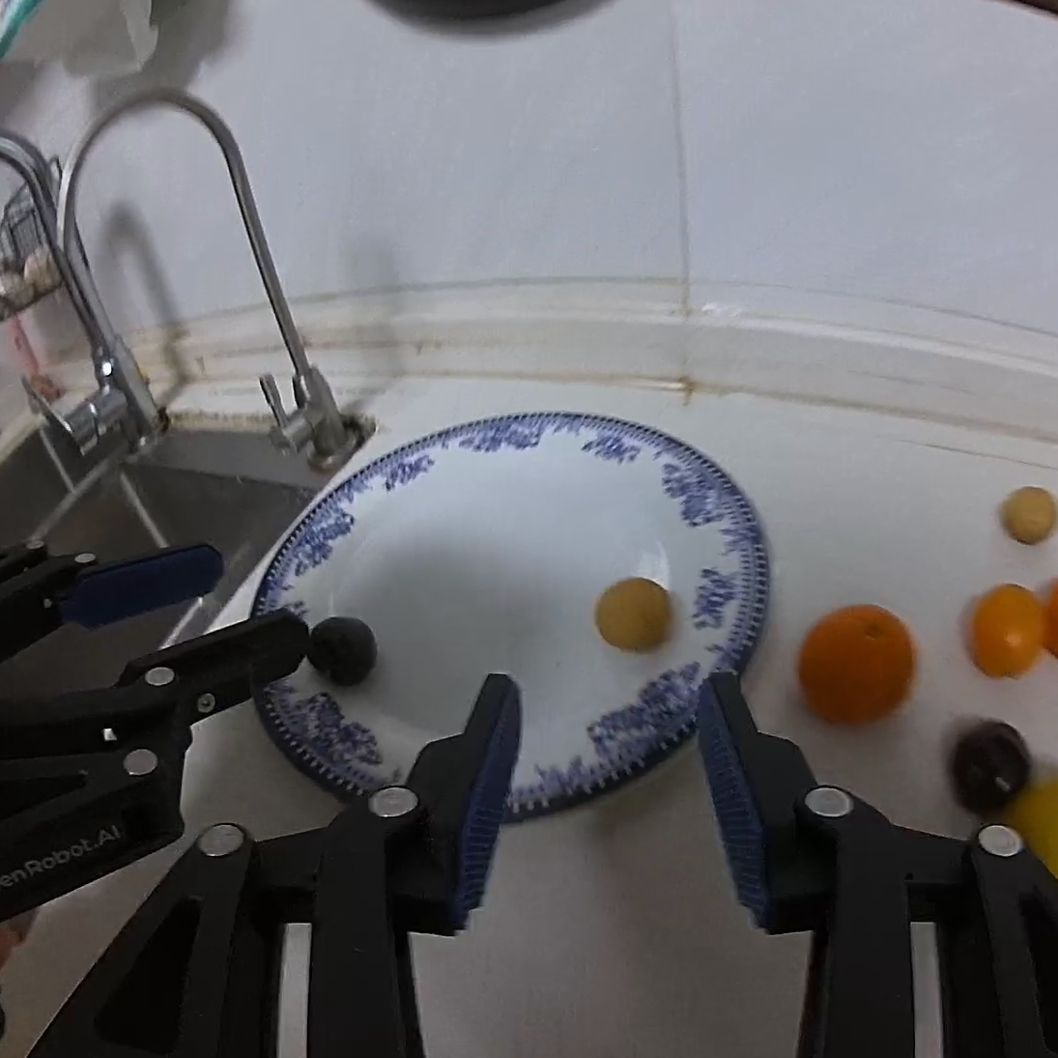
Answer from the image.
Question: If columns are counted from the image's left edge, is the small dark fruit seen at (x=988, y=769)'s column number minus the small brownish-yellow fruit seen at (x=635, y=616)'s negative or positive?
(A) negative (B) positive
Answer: B

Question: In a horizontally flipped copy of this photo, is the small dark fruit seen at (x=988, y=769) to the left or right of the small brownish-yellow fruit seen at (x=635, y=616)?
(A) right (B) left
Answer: B

